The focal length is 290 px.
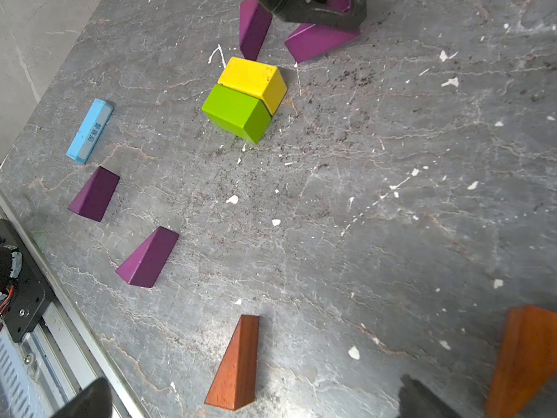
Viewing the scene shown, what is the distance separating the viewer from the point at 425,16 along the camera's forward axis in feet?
0.869

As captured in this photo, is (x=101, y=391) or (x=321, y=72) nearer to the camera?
(x=101, y=391)

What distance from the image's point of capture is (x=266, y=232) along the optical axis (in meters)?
0.254

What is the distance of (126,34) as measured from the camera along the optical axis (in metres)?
0.451

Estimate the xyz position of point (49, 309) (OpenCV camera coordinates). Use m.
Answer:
(-0.277, 0.113, 0.328)

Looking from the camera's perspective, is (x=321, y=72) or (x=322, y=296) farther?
(x=321, y=72)

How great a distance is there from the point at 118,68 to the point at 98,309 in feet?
1.073

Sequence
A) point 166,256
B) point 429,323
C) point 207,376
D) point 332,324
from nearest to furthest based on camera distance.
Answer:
point 429,323 → point 332,324 → point 207,376 → point 166,256

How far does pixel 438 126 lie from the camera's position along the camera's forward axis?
230 millimetres

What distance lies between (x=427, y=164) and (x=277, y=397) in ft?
0.641

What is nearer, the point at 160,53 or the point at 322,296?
the point at 322,296

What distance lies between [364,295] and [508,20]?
22.2 cm

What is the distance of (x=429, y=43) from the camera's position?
0.838 ft

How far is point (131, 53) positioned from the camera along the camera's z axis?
431 mm

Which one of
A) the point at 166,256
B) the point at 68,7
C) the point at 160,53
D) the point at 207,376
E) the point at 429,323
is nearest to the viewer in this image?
the point at 429,323

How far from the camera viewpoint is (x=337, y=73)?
280mm

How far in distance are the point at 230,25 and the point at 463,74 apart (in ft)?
0.853

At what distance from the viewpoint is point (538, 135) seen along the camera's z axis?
0.672 feet

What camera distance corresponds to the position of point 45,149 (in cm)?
44.3

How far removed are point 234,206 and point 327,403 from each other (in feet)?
0.552

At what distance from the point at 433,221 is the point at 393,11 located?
18.7cm

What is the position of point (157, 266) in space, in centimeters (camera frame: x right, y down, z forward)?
(-12.0, 5.3, 27.6)

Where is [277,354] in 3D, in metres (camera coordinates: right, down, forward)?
(-0.001, 0.104, 0.218)
